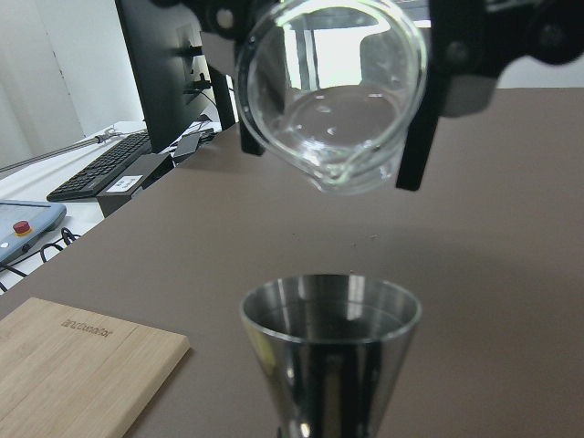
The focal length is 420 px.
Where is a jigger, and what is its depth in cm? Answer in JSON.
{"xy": [317, 342], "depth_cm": 9.5}
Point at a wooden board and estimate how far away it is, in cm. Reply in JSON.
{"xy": [82, 371], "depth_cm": 41.9}
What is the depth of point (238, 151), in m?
0.944
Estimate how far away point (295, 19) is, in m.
0.121
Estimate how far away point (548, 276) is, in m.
0.488
